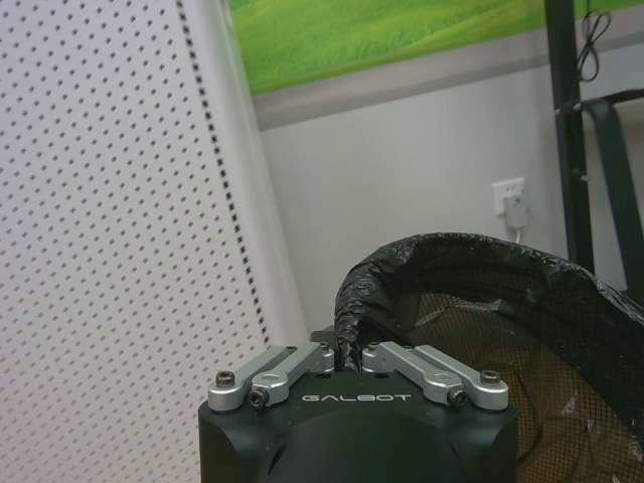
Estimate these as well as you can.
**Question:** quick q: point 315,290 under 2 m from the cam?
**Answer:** yep

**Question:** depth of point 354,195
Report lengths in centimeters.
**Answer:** 102 cm or so.

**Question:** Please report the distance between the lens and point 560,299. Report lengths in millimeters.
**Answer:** The depth is 280 mm.

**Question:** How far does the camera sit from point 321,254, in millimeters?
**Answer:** Maybe 1056 mm.

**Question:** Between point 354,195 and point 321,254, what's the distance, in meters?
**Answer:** I get 0.18 m.

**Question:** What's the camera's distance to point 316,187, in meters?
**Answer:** Looks like 1.02 m.

